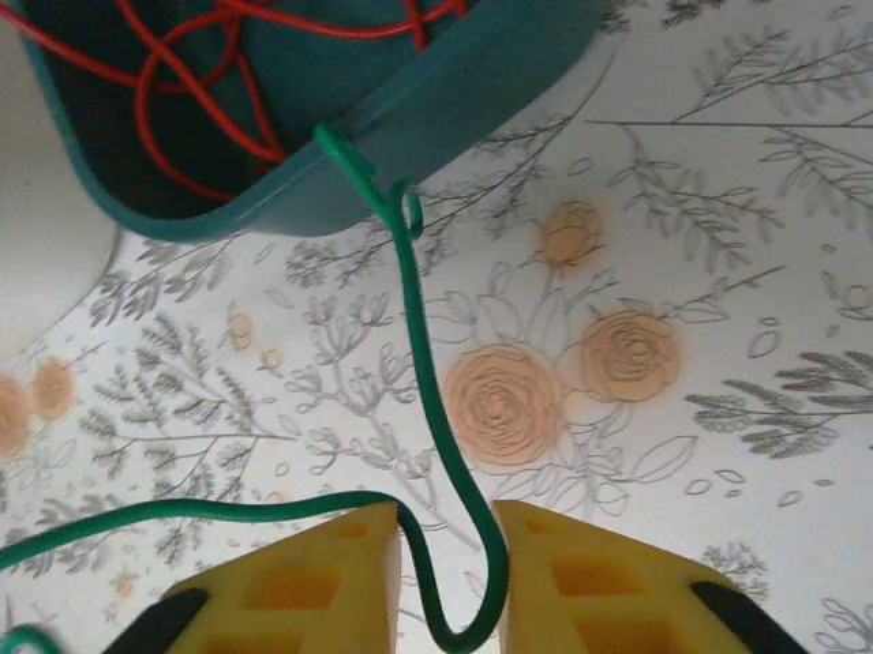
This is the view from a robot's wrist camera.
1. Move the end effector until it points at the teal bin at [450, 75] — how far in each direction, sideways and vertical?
right: 1 mm, up: 72 mm
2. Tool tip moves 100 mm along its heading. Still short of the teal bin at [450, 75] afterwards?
nope
